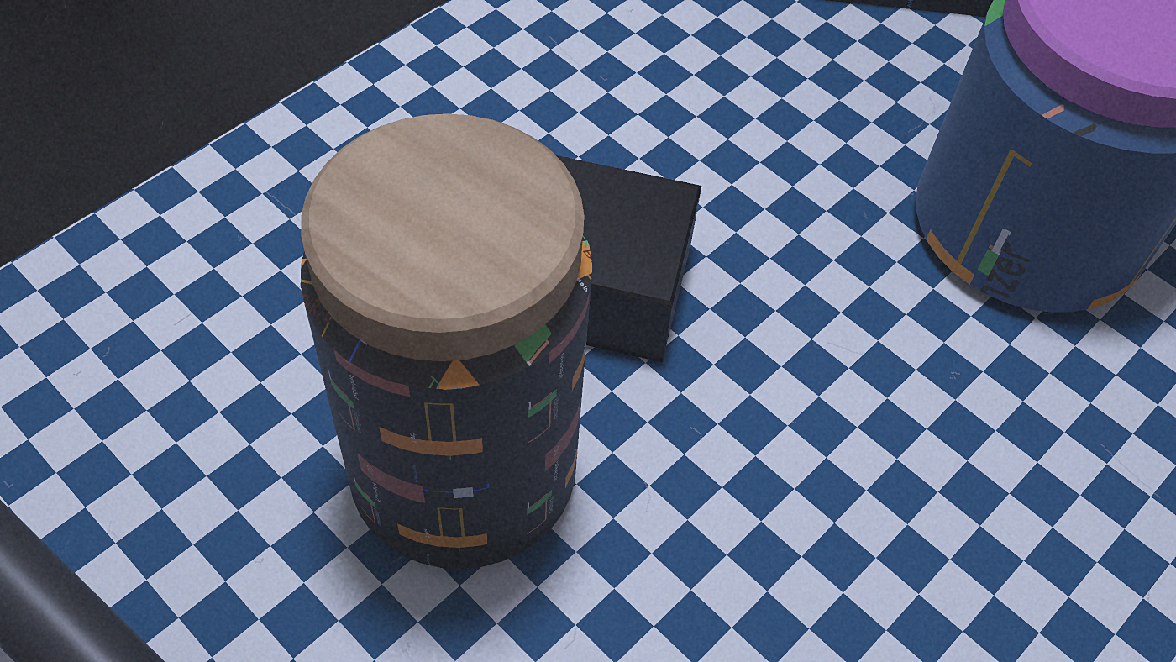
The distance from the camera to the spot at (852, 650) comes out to 34.6 cm.
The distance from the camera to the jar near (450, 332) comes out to 25.4 cm.
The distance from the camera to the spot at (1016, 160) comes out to 36.8 cm.
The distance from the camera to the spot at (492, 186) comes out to 27.4 cm.
